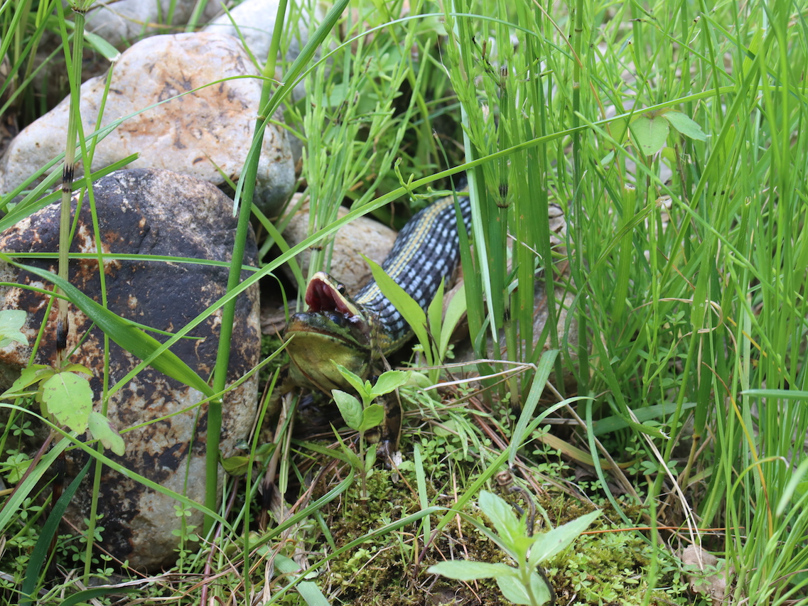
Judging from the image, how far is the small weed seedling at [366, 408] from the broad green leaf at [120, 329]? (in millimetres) 96 mm
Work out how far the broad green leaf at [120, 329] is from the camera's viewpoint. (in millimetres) 279 mm
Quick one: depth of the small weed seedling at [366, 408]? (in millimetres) 303 mm
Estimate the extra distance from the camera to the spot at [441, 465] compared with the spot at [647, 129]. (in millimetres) 67 mm
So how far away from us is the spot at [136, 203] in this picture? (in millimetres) 369 mm
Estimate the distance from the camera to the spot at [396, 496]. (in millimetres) 342 mm
